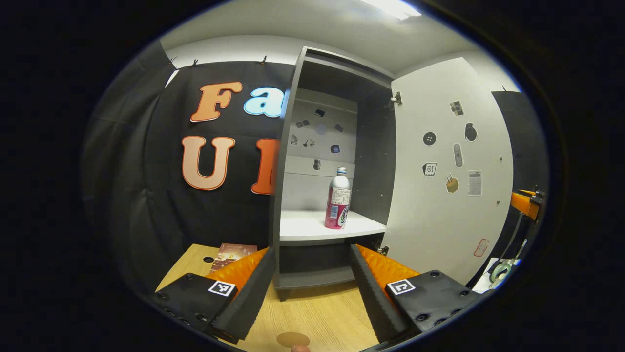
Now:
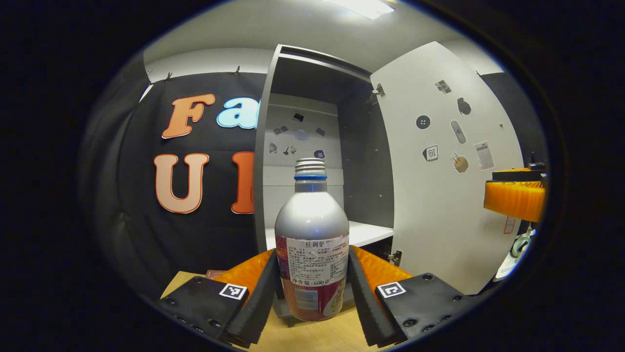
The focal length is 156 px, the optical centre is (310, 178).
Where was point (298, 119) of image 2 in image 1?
[319, 114]
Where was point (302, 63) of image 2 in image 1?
[325, 67]
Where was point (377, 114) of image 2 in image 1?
[391, 121]
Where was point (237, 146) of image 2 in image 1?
[261, 133]
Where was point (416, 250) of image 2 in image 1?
[402, 250]
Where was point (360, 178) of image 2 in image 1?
[367, 176]
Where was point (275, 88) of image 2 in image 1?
[301, 84]
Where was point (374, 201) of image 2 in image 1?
[376, 199]
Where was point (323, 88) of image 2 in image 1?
[347, 88]
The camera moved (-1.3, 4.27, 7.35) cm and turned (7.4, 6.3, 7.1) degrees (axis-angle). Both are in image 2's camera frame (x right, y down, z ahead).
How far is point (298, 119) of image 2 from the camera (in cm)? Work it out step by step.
Same point in image 1: (319, 114)
Lens distortion: too large to triangulate
Estimated depth ≈ 59.6 cm
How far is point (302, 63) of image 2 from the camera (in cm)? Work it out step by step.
Same point in image 1: (325, 67)
Lens distortion: too large to triangulate
Estimated depth ≈ 35.2 cm
